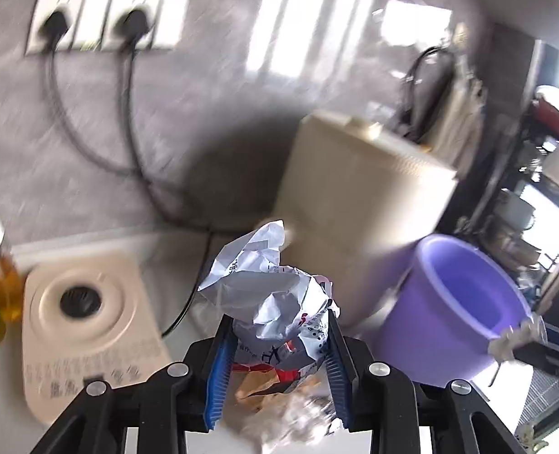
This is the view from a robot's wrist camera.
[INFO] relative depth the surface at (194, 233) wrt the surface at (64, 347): 0.209 metres
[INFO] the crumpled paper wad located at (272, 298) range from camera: 0.101 metres
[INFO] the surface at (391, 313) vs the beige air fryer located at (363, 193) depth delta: 0.063 metres
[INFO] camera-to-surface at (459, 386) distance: 0.059 metres
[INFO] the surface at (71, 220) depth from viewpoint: 0.297 metres
